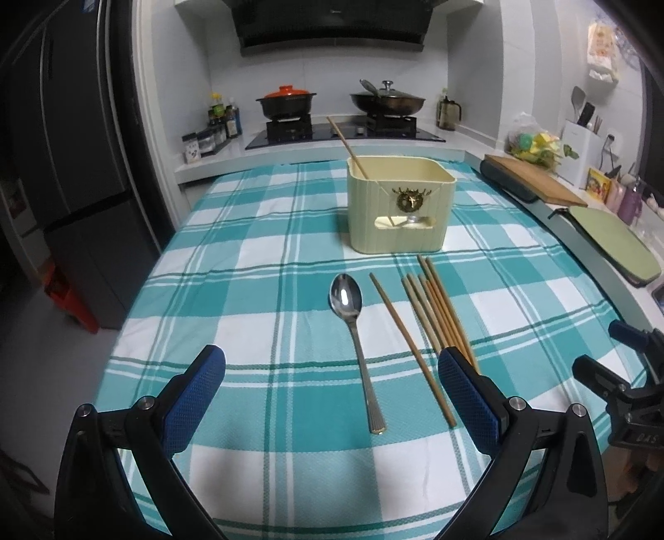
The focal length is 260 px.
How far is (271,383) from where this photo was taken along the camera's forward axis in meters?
0.24

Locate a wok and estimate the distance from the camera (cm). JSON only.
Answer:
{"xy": [388, 101], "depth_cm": 77.5}

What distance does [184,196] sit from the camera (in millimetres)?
776

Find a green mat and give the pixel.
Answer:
[610,245]

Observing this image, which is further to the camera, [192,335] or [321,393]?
[192,335]

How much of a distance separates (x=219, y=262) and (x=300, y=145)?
540mm

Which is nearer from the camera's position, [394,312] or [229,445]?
[229,445]

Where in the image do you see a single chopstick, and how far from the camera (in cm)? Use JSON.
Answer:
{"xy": [413, 348], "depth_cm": 26.1}

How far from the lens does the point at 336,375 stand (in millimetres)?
249

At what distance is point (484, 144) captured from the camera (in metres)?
0.86

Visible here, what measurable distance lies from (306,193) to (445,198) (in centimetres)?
34.1

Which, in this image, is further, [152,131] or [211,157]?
[211,157]

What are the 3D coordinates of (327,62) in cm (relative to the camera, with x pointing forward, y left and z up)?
(93.6, 1.3, 103.5)

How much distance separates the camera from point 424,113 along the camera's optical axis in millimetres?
1126

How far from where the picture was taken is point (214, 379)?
0.10 meters

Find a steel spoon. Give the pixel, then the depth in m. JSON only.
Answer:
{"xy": [352, 328], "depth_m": 0.290}

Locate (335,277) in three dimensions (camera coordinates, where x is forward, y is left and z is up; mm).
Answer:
(362, -7, -3)

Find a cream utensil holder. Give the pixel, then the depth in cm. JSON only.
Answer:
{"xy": [400, 203], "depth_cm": 33.6}

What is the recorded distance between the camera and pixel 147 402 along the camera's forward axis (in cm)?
6.1

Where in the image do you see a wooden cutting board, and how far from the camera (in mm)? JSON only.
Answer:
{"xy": [536, 180], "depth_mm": 487}

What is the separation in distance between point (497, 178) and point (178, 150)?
1.04m

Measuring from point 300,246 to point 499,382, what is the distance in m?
0.35

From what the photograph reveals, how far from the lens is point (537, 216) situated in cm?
46.0
